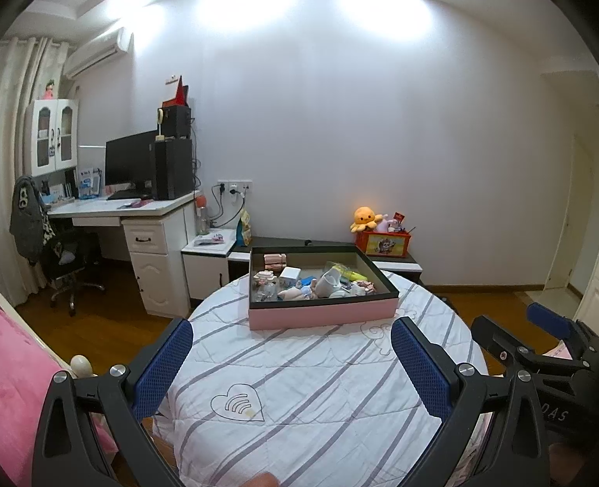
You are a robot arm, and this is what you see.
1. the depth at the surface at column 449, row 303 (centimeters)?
The camera is separated from the surface at column 449, row 303 by 162.0 cm.
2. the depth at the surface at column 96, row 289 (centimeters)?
The camera is separated from the surface at column 96, row 289 by 143.5 cm.
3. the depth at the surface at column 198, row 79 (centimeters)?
The camera is separated from the surface at column 198, row 79 by 127.1 cm.
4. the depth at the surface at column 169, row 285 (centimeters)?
The camera is separated from the surface at column 169, row 285 by 122.8 cm.
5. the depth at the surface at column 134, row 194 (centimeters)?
The camera is separated from the surface at column 134, row 194 by 134.2 cm.
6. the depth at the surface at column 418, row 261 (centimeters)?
The camera is separated from the surface at column 418, row 261 by 169.4 cm.
